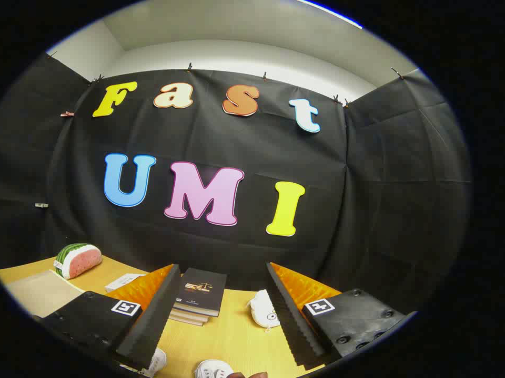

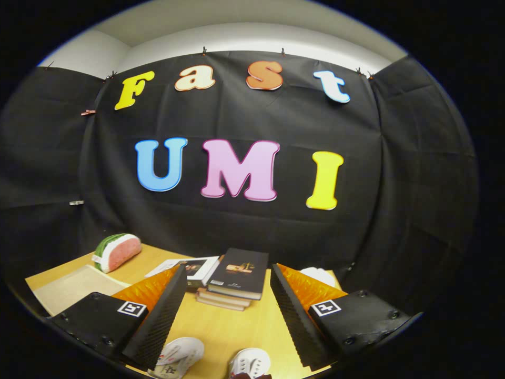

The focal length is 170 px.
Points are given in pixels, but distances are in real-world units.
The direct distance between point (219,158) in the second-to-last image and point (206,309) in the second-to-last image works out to 27.6 inches.
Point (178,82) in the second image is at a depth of 28.7 inches.
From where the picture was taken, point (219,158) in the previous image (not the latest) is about 31.0 inches away.
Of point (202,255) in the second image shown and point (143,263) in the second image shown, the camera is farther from point (202,255) in the second image shown.
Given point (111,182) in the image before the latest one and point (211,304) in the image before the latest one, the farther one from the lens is point (111,182) in the image before the latest one.
